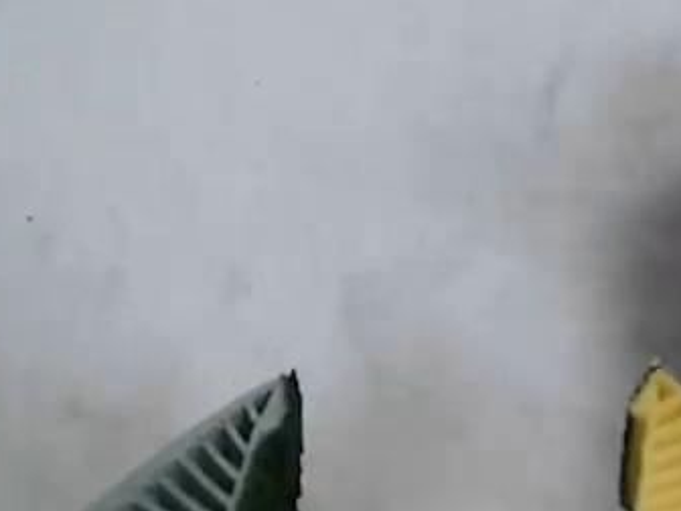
Pixel <165, 311> sits two hundred four millimetres from the camera.
The image puts pixel <396, 27> at a depth of two hundred twenty-nine millimetres.
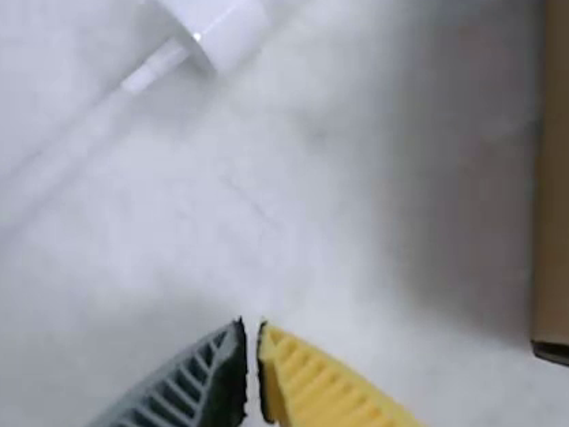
Pixel <497, 220> sits one hundred forty-six millimetres from the camera.
The image puts pixel <325, 153> at a depth of one hundred fifty-two millimetres.
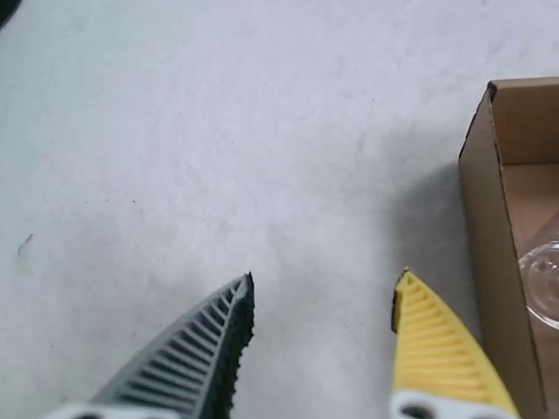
Pixel <347, 375> sits one hundred sixty-three millimetres from the camera.
The image puts pixel <366, 266> at a depth of one hundred eighty-three millimetres.
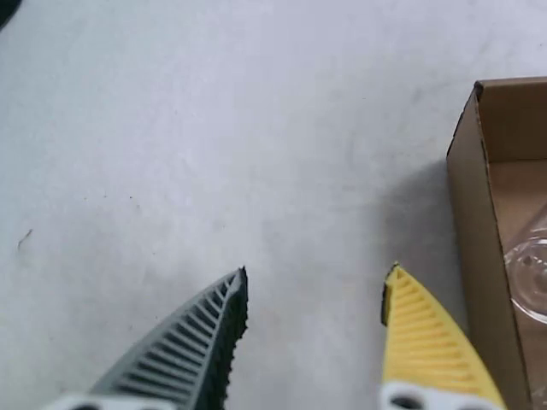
Pixel <330, 262> sits one hundred eighty-five millimetres from the camera.
The image puts pixel <117, 254> at a depth of two hundred two millimetres.
